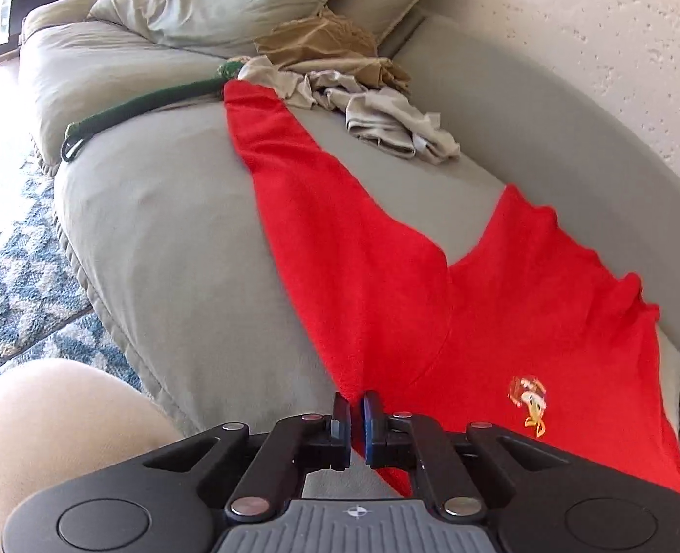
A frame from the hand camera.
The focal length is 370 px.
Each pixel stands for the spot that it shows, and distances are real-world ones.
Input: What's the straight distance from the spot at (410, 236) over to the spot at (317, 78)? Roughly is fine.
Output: 39 cm
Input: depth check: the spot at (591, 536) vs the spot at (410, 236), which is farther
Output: The spot at (410, 236)
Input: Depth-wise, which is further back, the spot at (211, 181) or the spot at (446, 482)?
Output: The spot at (211, 181)
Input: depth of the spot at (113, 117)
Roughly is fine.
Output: 33 cm
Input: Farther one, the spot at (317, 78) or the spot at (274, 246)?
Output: The spot at (317, 78)
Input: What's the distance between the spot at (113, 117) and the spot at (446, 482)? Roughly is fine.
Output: 45 cm
